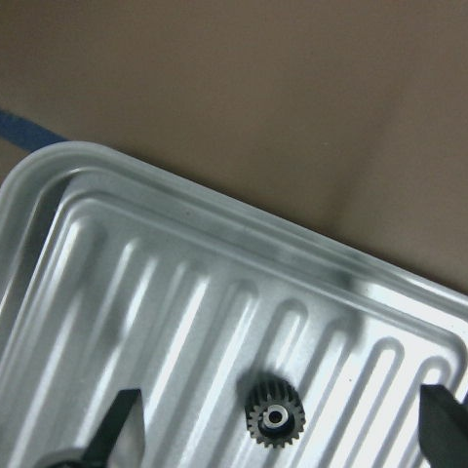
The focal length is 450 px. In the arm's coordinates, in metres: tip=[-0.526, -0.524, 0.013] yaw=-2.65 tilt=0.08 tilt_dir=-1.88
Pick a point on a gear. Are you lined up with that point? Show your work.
Gear: pixel (274, 409)
Going straight down, the gripper lands at: (276, 393)
Gap right in the image ≈ -0.001 m
Gap up in the image ≈ -0.006 m
Image right, in the arm's axes = (cos(yaw), sin(yaw)) = (cos(-2.65), sin(-2.65)) = (-0.882, -0.472)
Image up, in the arm's axes = (-sin(yaw), cos(yaw)) = (0.472, -0.882)
Move = gap right * image right + gap up * image up = -0.001 * (-0.882, -0.472) + (-0.006) * (0.472, -0.882) = (-0.002, 0.006) m
Goal = tip + move = (-0.526, -0.524) + (-0.002, 0.006) = (-0.528, -0.518) m
Length of the move = sqrt((-0.002)^2 + 0.006^2) = 0.006 m
Lined up (within 0.02 m)? 0.006 < 0.02, so yes
